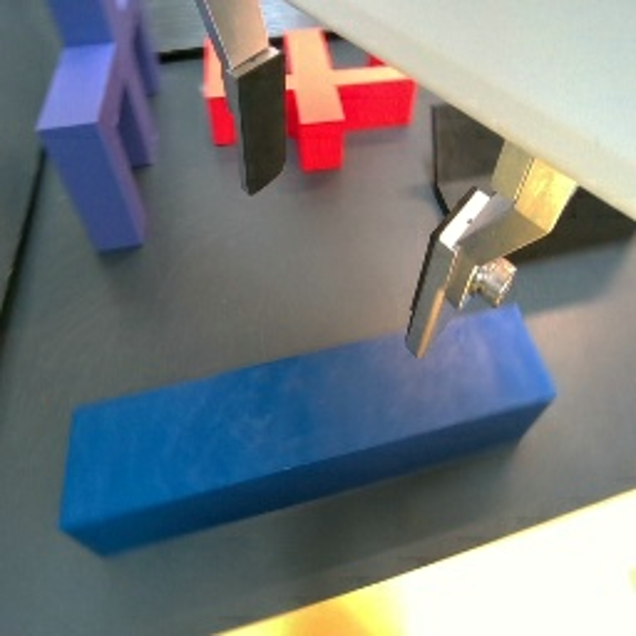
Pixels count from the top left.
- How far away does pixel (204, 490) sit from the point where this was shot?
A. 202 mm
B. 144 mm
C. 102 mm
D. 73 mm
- B
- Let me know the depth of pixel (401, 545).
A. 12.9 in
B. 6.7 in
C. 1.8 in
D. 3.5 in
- B
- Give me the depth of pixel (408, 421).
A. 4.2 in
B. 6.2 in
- B
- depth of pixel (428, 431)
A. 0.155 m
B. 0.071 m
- A
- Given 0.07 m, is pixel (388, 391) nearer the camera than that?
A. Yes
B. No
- B
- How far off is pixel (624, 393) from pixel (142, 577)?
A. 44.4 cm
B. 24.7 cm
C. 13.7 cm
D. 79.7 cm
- B
